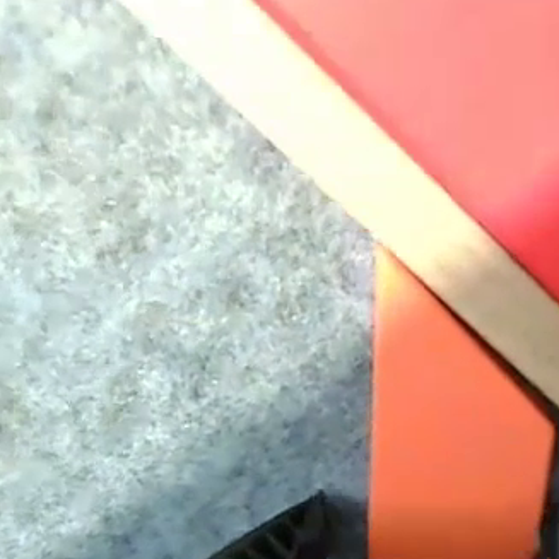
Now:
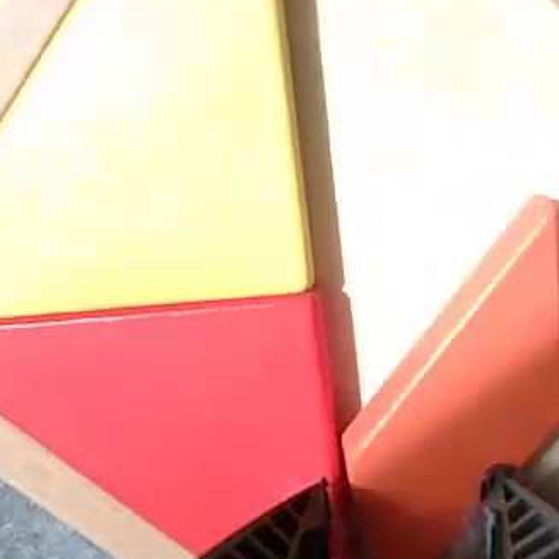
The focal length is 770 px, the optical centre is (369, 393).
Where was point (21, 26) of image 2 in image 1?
out of view
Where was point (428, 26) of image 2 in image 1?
out of view
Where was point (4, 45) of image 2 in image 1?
out of view
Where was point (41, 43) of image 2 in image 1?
out of view
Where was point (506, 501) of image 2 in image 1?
on the gripper
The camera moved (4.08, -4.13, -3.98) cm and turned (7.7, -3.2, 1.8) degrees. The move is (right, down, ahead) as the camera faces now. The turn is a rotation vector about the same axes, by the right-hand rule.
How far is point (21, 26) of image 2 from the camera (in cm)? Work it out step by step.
Same point in image 1: out of view, so can't triangulate
Depth ≈ 10.8 cm
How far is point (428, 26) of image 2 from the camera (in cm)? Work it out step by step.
Same point in image 1: out of view, so can't triangulate
Depth ≈ 11.1 cm
